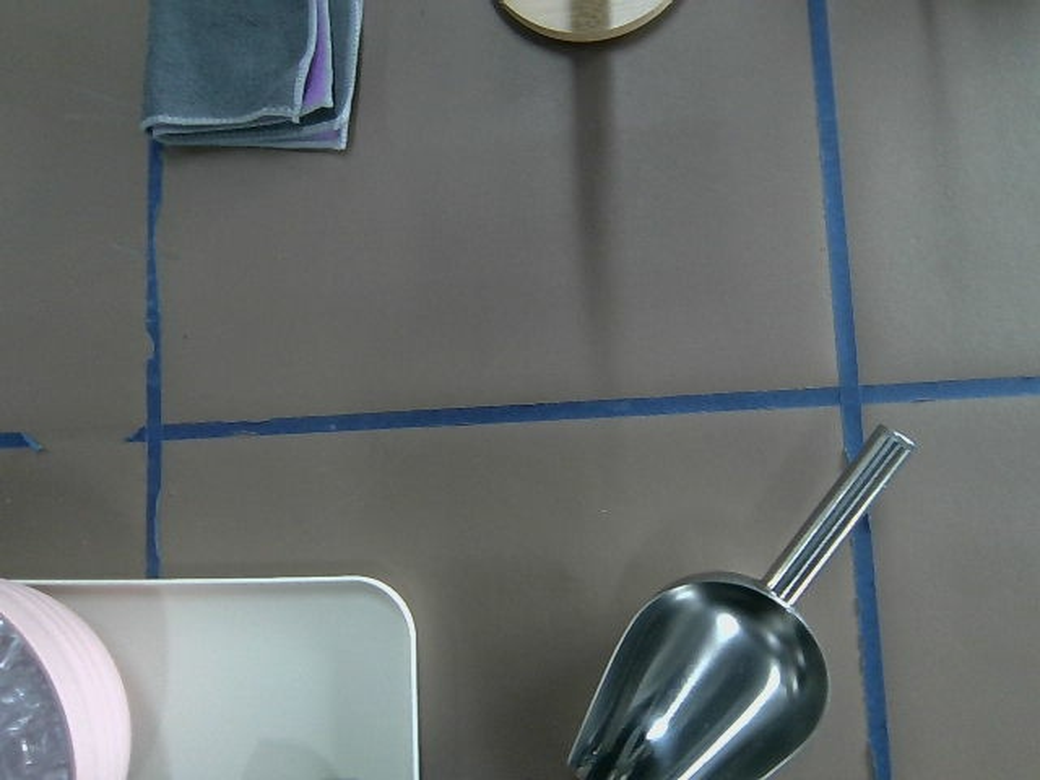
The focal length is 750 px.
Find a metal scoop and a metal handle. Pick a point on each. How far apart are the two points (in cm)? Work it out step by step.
Metal scoop: pixel (712, 686), depth: about 36.6 cm
Metal handle: pixel (886, 450), depth: about 34.3 cm
Offset in the image plane: about 13.8 cm
Depth offset = 36.6 - 34.3 = 2.3 cm
Straight-line distance = sqrt(offset in the image plane^2 + depth offset^2) = sqrt(13.8^2 + 2.3^2) = 14.0 cm
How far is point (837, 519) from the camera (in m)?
0.35
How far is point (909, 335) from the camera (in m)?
0.40
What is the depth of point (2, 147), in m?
0.49
